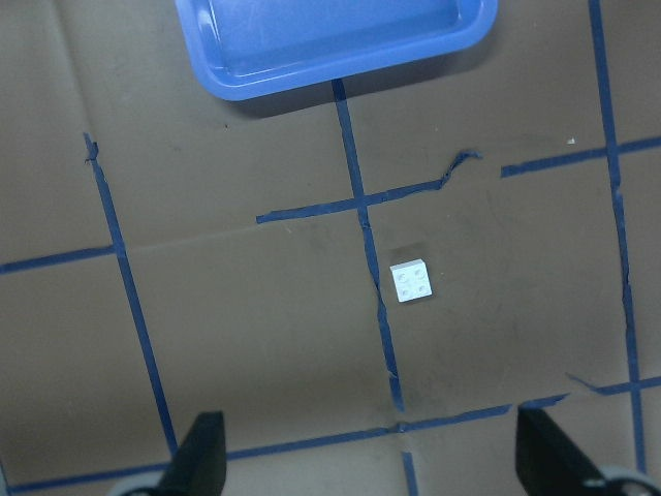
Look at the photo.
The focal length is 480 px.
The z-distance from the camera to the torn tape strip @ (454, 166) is 45.3 cm.
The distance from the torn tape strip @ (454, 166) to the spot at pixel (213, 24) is 25.7 cm.
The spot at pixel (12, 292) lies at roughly 47.9 cm from the camera.
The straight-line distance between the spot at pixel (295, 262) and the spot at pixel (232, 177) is 10.2 cm.
